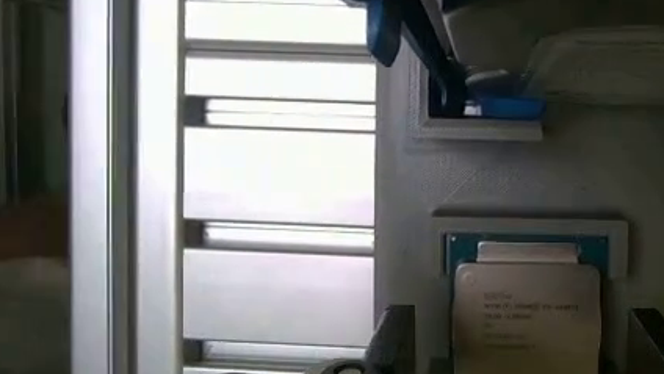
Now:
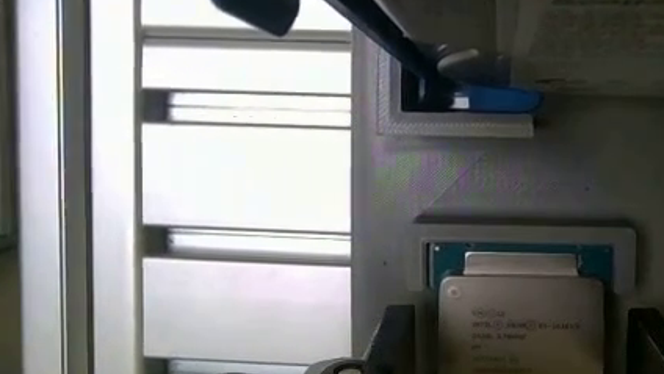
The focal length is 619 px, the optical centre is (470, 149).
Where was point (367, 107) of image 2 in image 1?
[391, 113]
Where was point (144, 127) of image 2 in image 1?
[186, 131]
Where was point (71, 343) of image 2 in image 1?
[115, 327]
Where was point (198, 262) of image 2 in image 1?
[232, 252]
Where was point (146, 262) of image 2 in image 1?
[186, 252]
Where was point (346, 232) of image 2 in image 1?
[369, 225]
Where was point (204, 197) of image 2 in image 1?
[240, 194]
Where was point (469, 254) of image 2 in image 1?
[481, 244]
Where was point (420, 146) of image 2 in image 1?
[437, 148]
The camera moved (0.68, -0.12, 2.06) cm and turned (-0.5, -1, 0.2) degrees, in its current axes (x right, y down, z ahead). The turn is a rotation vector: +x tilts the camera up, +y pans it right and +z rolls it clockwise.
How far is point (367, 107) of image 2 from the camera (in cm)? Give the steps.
Match in image 1: (391, 113)
Lens distortion: small
With the camera's turn undone = (391, 113) rotated by (0.5, 1, -0.2) degrees = (402, 108)
Parallax in x = 402 - 367 = 35 px
Pixels from centre = 402 - 470 = -68 px
Depth = (focal length · move right - pixels from centre · move ahead) / parallax = (619 · 0.68 - (-68) · 2.06) / 35 = (420.92 - (-140.08)) / 35 = 561 / 35 = 16.0 cm
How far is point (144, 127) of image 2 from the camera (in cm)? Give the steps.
Match in image 1: (186, 131)
Lens distortion: small
With the camera's turn undone = (186, 131) rotated by (0.5, 1, -0.2) degrees = (199, 127)
Parallax in x = 199 - 144 = 55 px
Pixels from centre = 199 - 470 = -271 px
Depth = (focal length · move right - pixels from centre · move ahead) / parallax = (619 · 0.68 - (-271) · 2.06) / 55 = (420.92 - (-558.26)) / 55 = 979.18 / 55 = 17.8 cm
